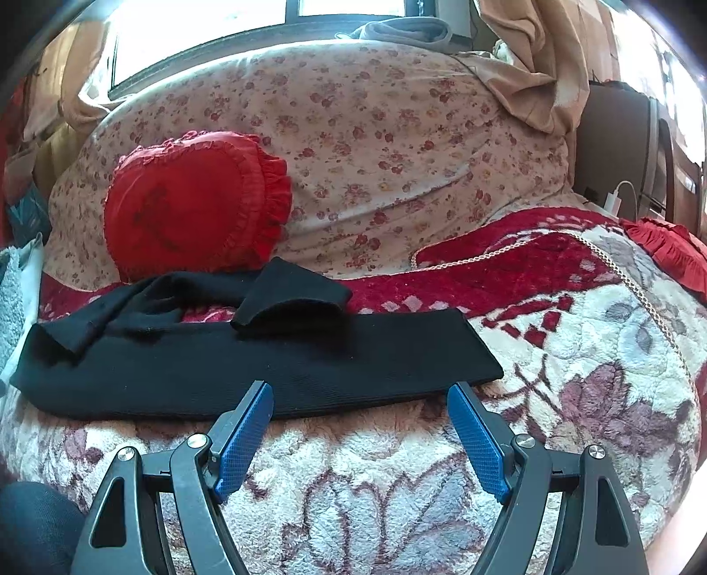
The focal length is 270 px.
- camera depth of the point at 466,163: 48.4 centimeters
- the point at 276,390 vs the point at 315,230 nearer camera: the point at 276,390
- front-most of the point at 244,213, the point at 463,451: the point at 463,451
